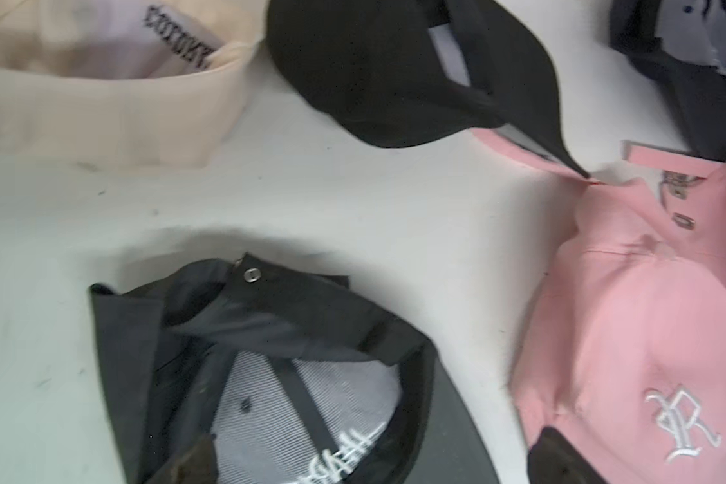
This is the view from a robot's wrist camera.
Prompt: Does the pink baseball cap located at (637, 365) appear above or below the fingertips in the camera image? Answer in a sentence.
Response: In the camera image, the pink baseball cap located at (637, 365) is above the fingertips.

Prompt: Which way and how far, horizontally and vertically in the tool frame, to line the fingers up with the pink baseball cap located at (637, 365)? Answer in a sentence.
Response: It's 17.2 cm to the right and 13.0 cm down in the gripper's frame.

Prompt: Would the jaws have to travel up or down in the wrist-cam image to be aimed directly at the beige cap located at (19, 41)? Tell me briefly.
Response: Up, in its own frame.

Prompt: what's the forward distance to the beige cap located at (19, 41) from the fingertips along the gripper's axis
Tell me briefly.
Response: It's 25.4 cm.

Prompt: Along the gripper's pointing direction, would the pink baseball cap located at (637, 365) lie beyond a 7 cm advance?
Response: yes

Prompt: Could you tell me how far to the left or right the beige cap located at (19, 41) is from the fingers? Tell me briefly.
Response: Maybe 24.8 cm to the left.

